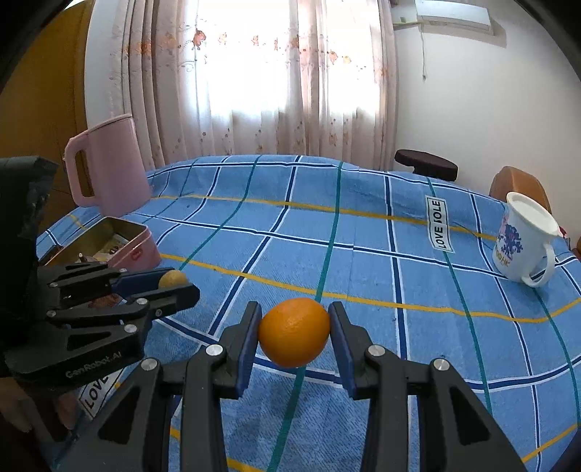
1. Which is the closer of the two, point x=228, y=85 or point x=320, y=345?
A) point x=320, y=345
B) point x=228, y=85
A)
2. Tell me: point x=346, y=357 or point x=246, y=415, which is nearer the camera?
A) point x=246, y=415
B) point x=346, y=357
B)
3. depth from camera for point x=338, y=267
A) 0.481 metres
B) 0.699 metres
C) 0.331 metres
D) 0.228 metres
D)
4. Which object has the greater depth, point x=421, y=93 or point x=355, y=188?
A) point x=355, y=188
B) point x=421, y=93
B)
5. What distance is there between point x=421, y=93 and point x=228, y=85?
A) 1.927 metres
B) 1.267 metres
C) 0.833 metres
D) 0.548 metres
A)
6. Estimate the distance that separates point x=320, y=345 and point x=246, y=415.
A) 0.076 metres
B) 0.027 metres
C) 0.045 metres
A)
